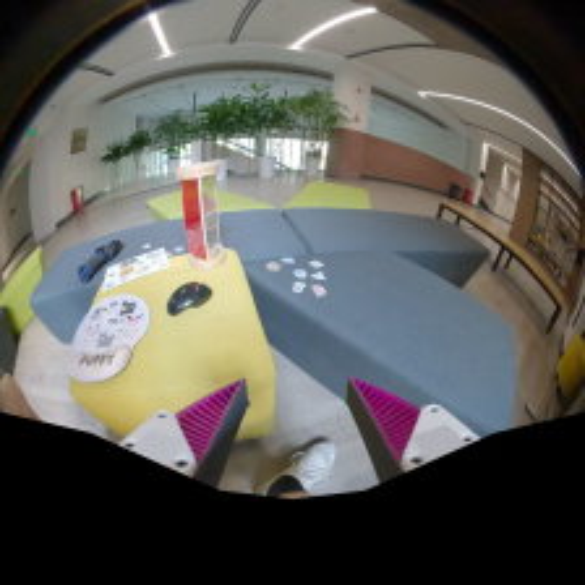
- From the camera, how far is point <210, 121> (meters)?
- 2.847 m
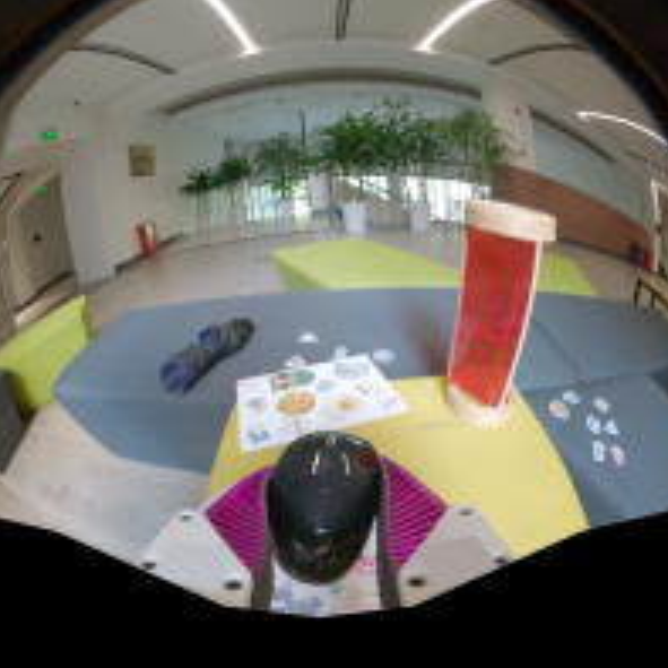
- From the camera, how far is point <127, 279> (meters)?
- 3.201 m
